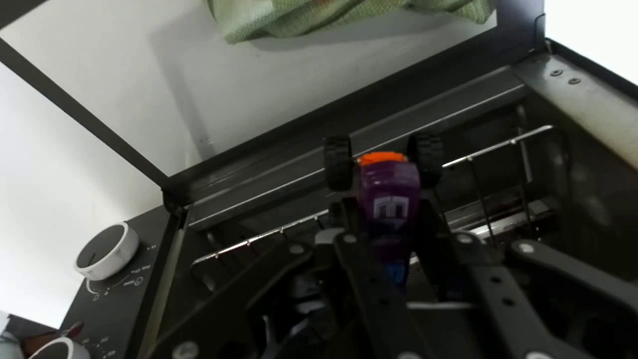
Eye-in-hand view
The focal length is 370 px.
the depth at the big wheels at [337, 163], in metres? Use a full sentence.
From the viewpoint of this photo, the big wheels at [337, 163] is 0.164 metres away.
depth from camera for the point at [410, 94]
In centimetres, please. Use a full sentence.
The point at [410, 94] sits 24.9 centimetres from the camera.
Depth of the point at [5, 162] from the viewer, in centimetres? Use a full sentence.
The camera sees the point at [5, 162] at a depth of 29.6 centimetres.
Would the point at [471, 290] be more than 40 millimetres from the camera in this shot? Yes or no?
yes
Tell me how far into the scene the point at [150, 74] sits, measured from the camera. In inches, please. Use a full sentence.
The estimated depth of the point at [150, 74] from the camera is 9.6 inches.
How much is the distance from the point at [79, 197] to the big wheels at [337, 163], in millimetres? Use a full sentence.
The distance separating the point at [79, 197] and the big wheels at [337, 163] is roughly 270 millimetres.
